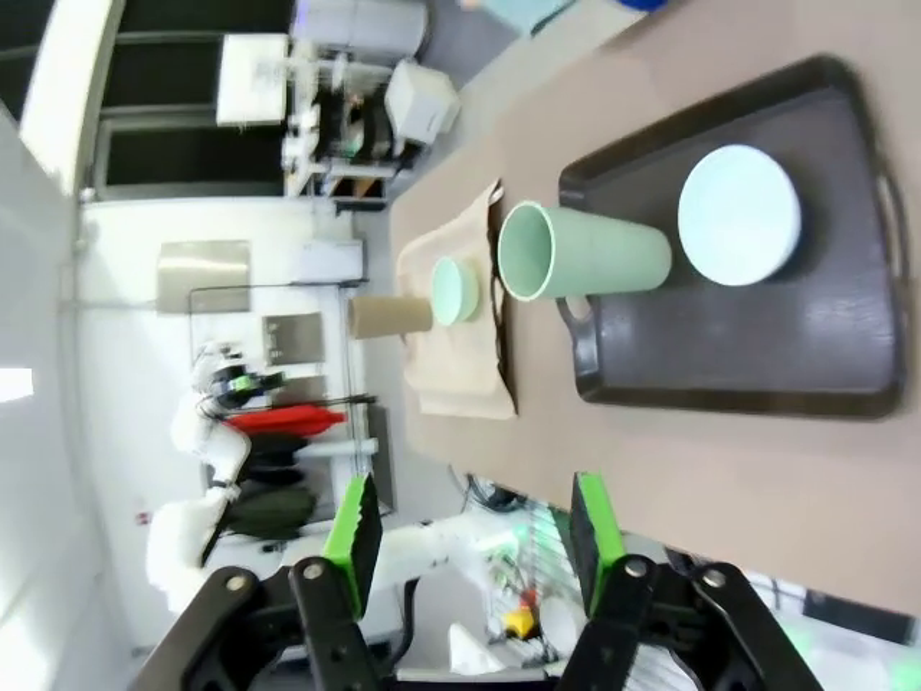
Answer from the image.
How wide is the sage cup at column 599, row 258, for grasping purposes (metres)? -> 0.073 metres.
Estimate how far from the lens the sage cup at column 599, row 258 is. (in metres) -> 0.437 metres.
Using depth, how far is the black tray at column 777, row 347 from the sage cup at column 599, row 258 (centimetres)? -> 17.6 centimetres.
